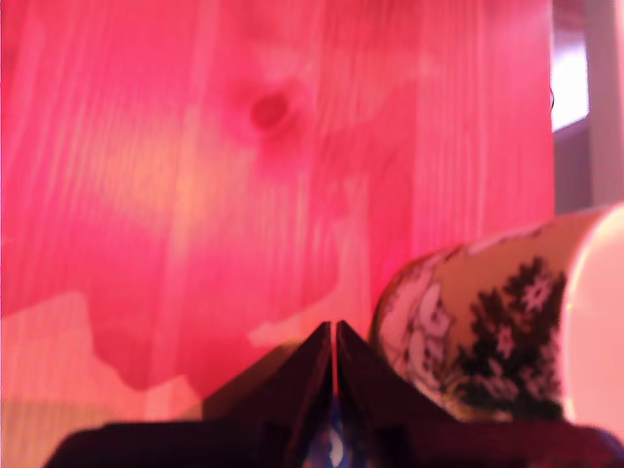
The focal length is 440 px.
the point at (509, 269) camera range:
11.4 cm.
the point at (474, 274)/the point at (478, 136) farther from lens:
The point at (478, 136).
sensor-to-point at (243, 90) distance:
15.2 cm.
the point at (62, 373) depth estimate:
11.9 cm.
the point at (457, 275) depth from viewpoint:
13.3 cm.
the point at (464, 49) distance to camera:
20.3 cm.
